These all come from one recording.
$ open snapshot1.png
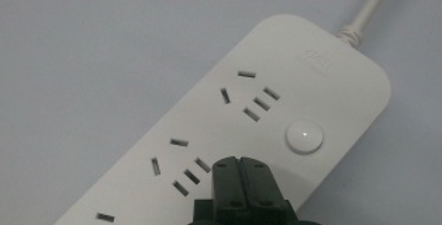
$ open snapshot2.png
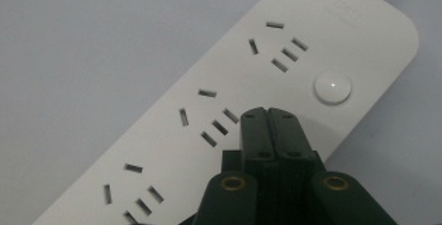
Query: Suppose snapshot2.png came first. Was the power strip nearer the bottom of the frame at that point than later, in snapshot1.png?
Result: no
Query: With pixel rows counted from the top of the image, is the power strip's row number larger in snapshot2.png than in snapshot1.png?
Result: no
